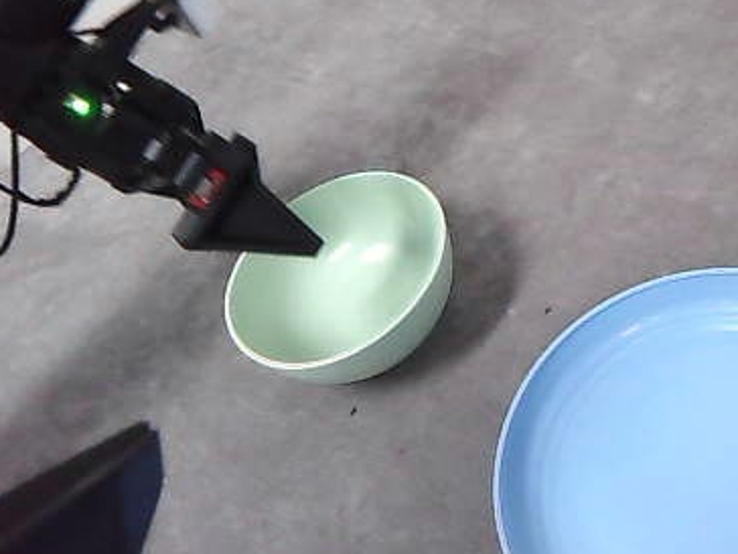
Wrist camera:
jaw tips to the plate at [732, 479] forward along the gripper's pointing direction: 9 inches.
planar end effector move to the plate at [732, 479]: 4 inches right and 7 inches down.
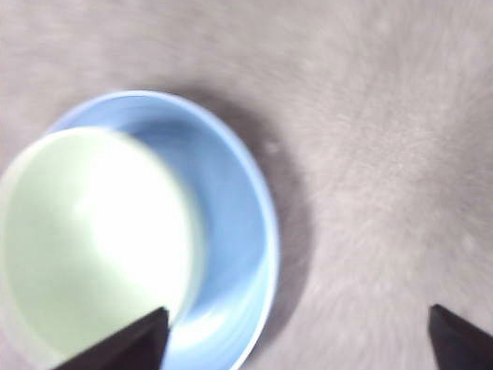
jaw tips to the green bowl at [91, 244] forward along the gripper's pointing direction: 6 inches.
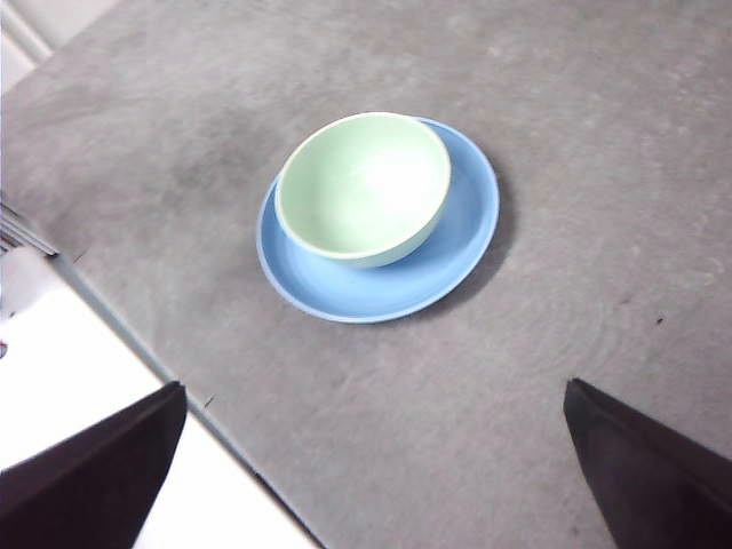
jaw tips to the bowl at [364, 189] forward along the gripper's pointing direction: 13 inches.
